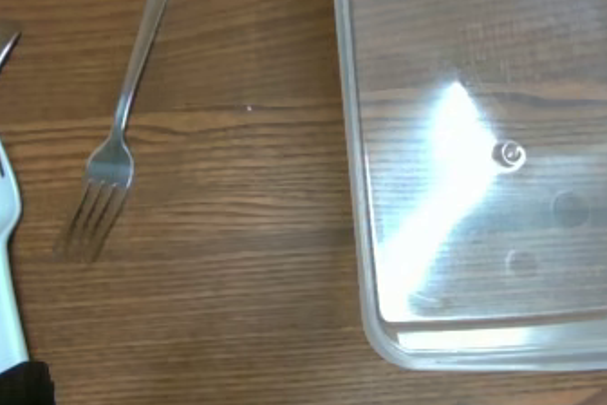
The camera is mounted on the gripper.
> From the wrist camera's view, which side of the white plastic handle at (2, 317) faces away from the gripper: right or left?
left
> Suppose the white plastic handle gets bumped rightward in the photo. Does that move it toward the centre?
yes
